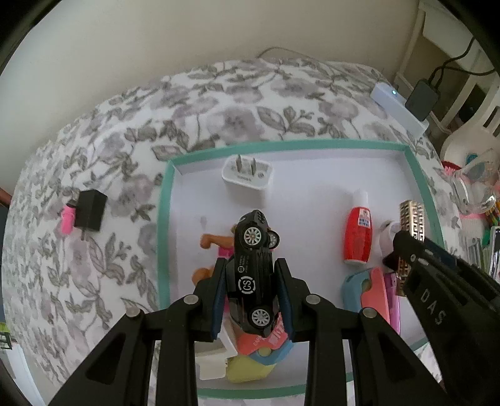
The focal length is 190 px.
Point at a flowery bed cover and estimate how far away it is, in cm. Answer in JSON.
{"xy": [93, 250], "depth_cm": 18.9}
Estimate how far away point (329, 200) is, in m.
0.184
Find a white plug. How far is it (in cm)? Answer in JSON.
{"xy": [247, 177], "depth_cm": 15.3}
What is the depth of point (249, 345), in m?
0.127
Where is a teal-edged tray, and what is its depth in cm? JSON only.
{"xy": [164, 224], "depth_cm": 16.7}
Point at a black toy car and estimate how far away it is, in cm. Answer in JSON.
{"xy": [253, 275], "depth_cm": 9.4}
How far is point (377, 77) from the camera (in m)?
0.267
